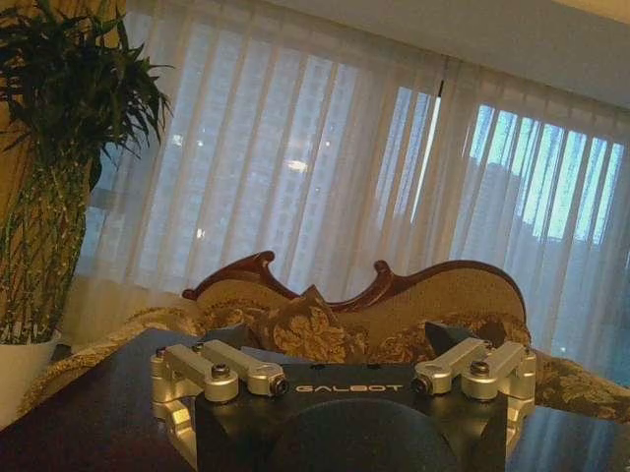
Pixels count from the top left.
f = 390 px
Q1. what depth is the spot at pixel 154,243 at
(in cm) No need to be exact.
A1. The distance between the lens and the spot at pixel 154,243 is 240 cm.

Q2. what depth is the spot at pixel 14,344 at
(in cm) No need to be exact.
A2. The distance between the lens and the spot at pixel 14,344 is 160 cm.

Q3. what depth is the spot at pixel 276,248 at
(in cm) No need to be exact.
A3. The distance between the lens and the spot at pixel 276,248 is 246 cm.

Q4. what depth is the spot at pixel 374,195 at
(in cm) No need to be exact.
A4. The distance between the lens and the spot at pixel 374,195 is 253 cm.

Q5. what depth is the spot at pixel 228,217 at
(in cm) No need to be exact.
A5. The distance between the lens and the spot at pixel 228,217 is 244 cm.

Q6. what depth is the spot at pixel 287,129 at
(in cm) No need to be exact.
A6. The distance between the lens and the spot at pixel 287,129 is 246 cm.

